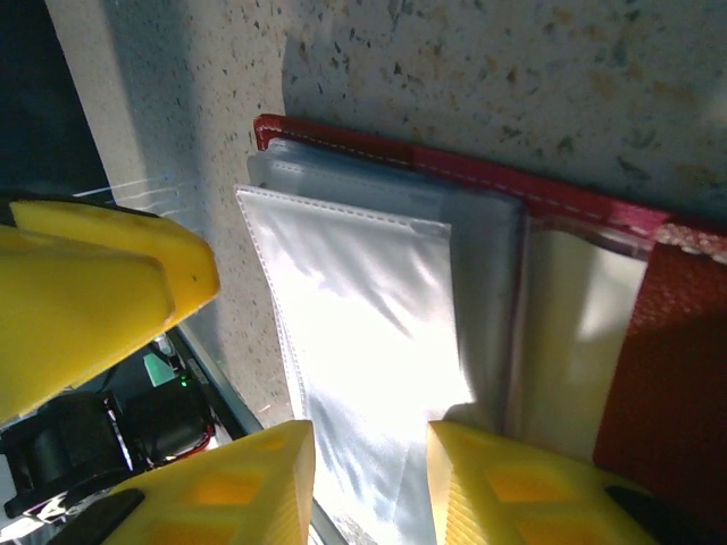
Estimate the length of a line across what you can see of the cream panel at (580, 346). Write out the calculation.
Physical size ≈ 1.5 cm
Edge pixels: (518, 329), (618, 357)
Size in pixels = sqrt((618 - 518)^2 + (357 - 329)^2) = 104 px
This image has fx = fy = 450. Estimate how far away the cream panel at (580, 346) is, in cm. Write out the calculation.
Depth = focal length * physical size / size in pixels = 450 * 1.5 / 104 = 6.5 cm
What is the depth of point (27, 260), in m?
0.082
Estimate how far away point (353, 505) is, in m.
0.137
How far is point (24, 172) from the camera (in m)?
0.526
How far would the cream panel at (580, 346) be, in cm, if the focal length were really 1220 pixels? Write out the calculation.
Depth = focal length * physical size / size in pixels = 1220 * 1.5 / 104 = 17.6 cm
